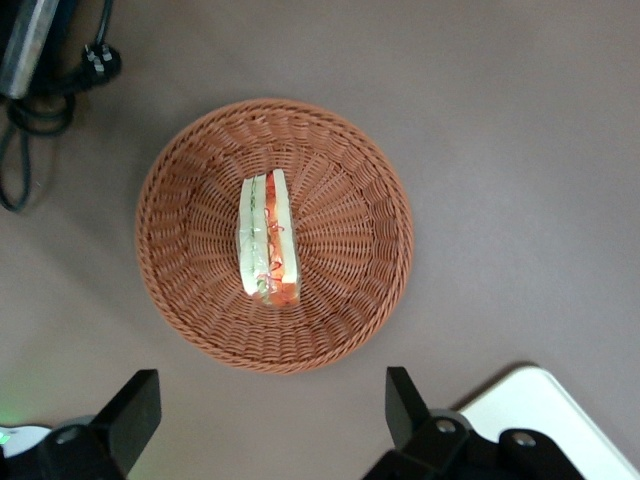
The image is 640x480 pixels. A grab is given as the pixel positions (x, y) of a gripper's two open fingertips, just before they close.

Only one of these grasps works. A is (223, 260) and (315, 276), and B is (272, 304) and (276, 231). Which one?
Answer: A

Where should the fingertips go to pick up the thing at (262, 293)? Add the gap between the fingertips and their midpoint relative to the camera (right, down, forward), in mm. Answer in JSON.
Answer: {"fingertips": [[226, 260], [308, 250]], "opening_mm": 78, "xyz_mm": [-51, 9, 361]}

